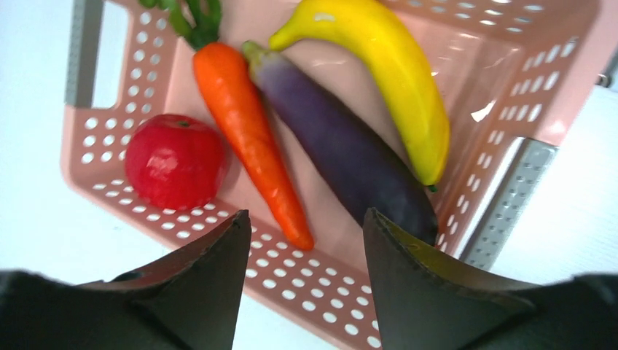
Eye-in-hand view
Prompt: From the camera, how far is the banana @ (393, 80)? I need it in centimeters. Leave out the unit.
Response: 19.1

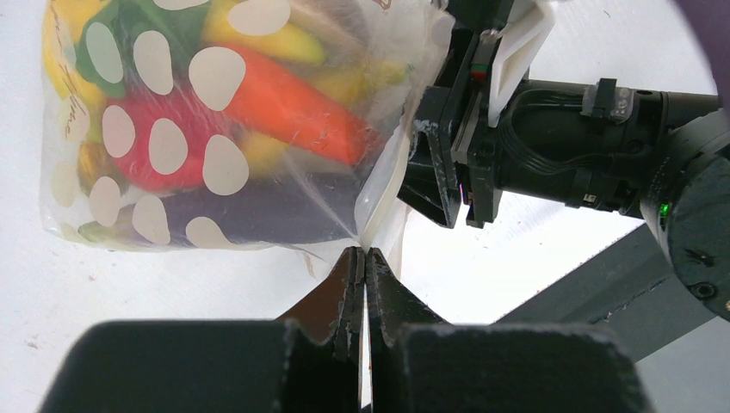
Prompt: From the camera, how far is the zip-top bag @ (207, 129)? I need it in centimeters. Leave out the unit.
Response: 24.7

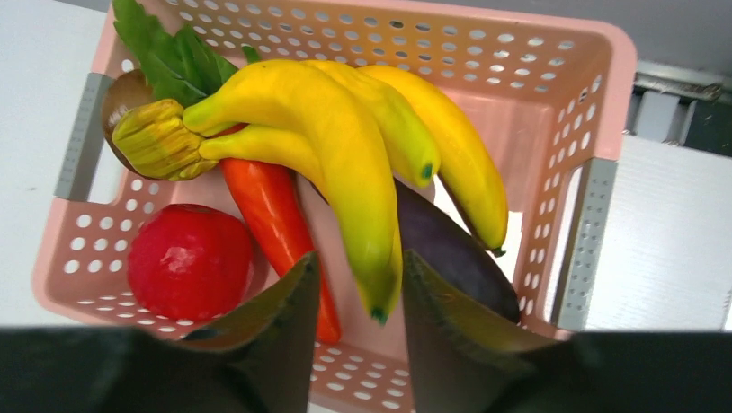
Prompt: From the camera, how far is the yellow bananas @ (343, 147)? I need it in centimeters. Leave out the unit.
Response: 16.3

